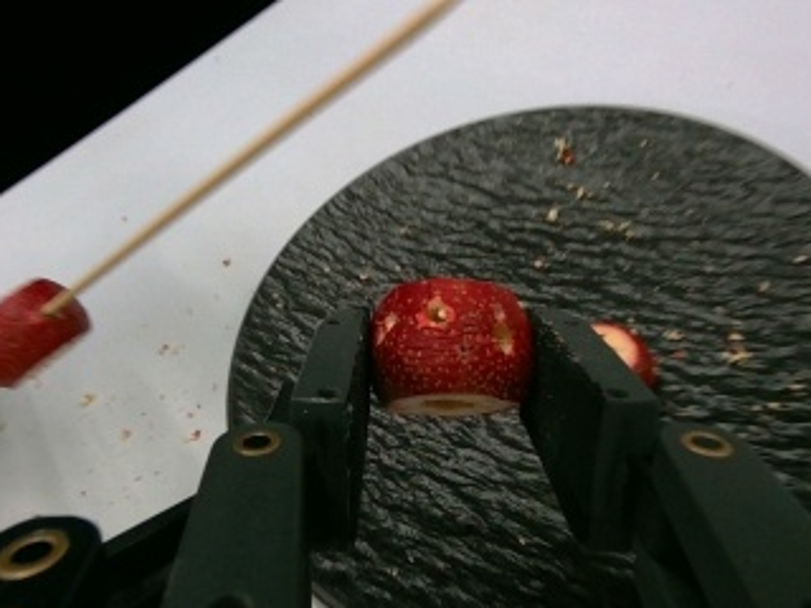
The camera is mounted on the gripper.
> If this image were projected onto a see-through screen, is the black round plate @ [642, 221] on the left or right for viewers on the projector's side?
Right.
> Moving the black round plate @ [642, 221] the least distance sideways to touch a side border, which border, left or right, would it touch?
Right.
